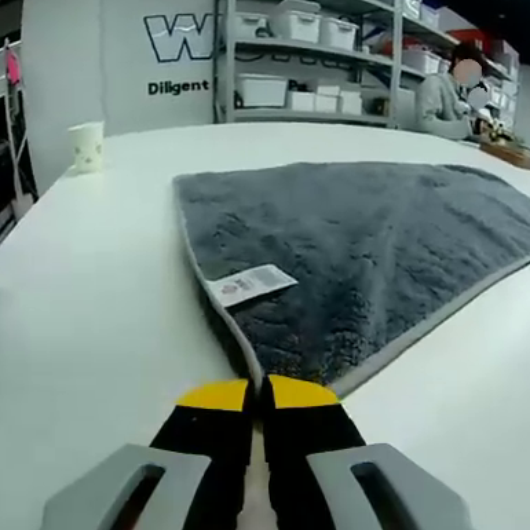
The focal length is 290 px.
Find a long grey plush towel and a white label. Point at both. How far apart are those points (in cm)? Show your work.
Long grey plush towel: at (390, 245), depth ≈ 23.0 cm
White label: at (255, 282), depth ≈ 18.7 cm
Offset in the image plane ≈ 11.8 cm
Depth offset = 23.0 - 18.7 = 4.3 cm
Distance = √(offset in the image plane² + depth offset²) = √(11.8² + 4.3²) = 12.6 cm
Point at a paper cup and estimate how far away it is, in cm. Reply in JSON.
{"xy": [87, 138], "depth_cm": 41.2}
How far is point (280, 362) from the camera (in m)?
0.13
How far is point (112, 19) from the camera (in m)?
1.64
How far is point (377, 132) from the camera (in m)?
0.93
